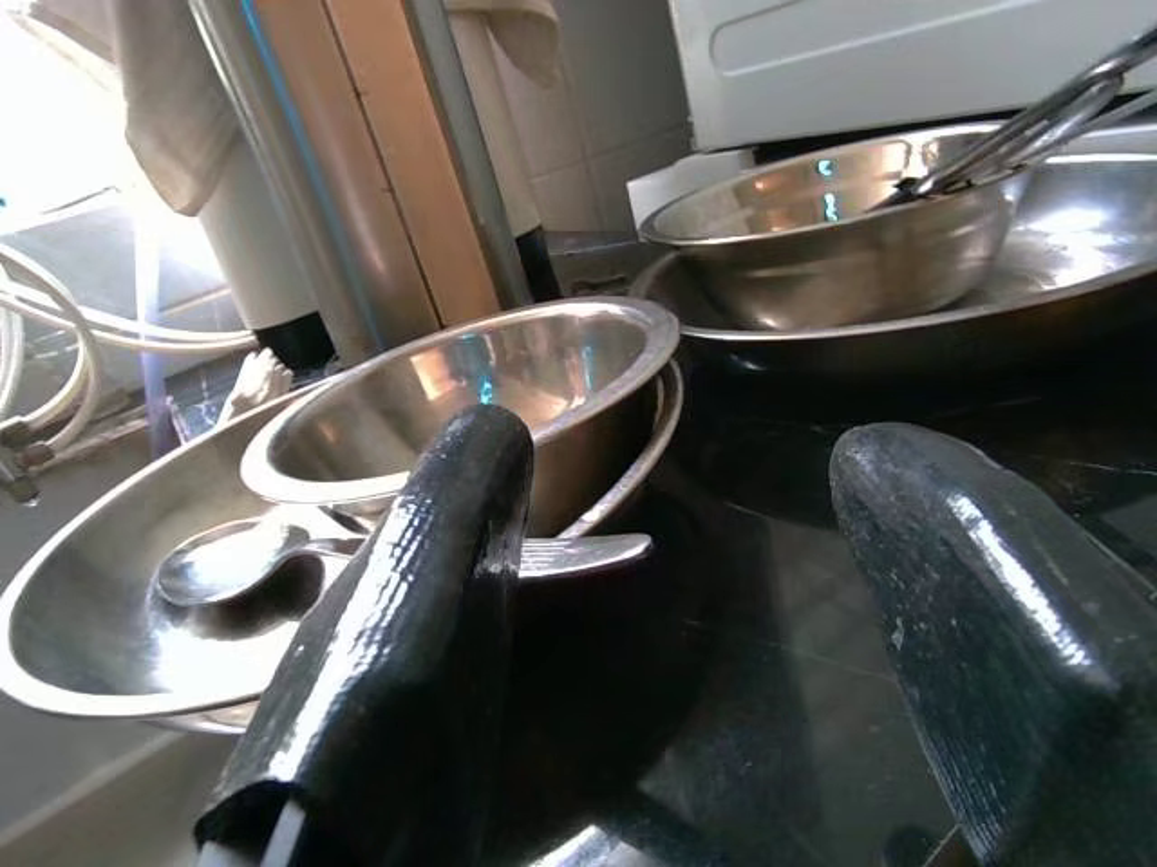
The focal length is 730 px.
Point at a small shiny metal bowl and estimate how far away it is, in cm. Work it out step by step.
Location: (785, 251)
Edge pixels: (694, 269), (1016, 201)
Span in pixels = sqrt((1016 - 694)^2 + (269 - 201)^2) = 329 px
Physical span: about 10.4 cm
Depth = focal length * physical span / span in pixels = 730 * 10.4 / 329 = 23.1 cm
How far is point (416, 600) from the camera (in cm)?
6.1
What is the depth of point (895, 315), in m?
0.248
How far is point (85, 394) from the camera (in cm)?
37.9
